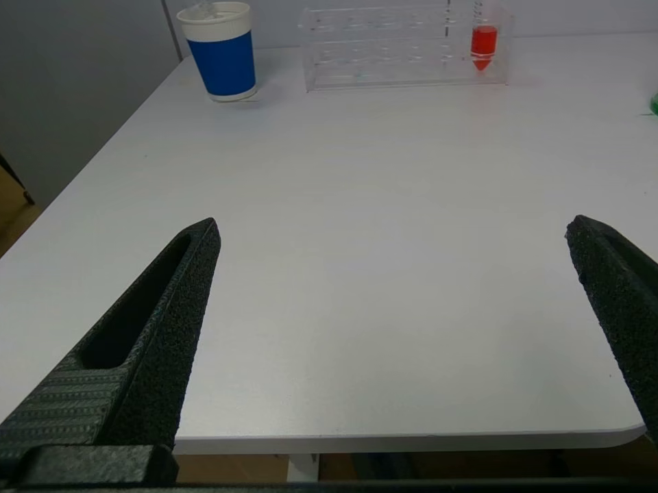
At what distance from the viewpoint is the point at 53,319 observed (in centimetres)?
29.4

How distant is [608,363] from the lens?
22.3cm

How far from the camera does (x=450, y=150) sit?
40.1 centimetres

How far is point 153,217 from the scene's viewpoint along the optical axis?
0.368 metres

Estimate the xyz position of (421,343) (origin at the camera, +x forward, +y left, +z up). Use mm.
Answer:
(248, -53, -55)

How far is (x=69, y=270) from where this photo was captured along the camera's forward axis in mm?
328

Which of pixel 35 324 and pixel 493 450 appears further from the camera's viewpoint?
pixel 35 324

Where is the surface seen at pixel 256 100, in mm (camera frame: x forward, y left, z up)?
(530, 85, 173)

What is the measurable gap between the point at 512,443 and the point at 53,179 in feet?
3.476

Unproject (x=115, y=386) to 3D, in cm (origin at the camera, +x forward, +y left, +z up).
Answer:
(7.3, 3.4, -2.2)

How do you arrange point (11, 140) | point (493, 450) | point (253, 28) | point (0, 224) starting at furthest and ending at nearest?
point (0, 224) → point (11, 140) → point (253, 28) → point (493, 450)

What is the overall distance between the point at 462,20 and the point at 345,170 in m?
0.372

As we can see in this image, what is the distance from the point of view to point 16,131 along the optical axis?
0.909m

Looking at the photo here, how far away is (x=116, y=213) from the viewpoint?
0.377 m

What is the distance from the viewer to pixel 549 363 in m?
0.228

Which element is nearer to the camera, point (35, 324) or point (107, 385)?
point (107, 385)

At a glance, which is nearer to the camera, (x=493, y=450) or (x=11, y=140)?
(x=493, y=450)

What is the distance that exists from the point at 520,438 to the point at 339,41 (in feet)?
1.727

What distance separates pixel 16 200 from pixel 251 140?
1820 mm

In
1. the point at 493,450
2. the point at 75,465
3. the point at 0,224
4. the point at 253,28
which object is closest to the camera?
the point at 75,465

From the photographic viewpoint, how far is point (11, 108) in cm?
87.1

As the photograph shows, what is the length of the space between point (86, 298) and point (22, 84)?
73.0 cm

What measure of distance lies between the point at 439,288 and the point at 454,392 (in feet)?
0.239
